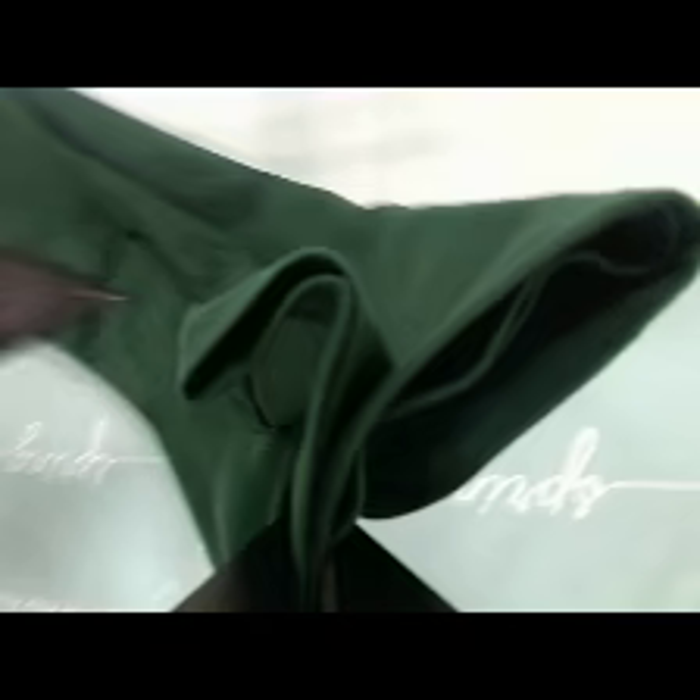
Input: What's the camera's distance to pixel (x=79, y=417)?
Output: 50.6 cm
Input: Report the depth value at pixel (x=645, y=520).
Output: 34.6 cm
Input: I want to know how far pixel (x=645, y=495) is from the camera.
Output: 34.6 cm
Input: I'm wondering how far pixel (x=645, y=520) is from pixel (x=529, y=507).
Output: 5.4 cm
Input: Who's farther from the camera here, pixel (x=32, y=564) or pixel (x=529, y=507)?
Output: pixel (x=32, y=564)
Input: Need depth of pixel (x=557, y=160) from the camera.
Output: 36.3 cm
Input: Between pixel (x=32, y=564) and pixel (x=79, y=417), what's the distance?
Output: 11.5 cm
